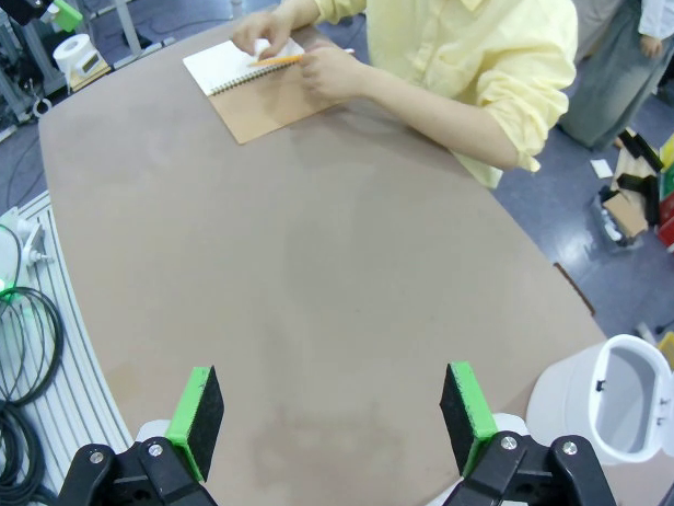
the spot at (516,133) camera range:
52 centimetres
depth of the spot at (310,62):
55 centimetres
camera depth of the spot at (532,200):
173 centimetres
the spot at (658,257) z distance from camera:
164 centimetres
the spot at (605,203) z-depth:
158 centimetres
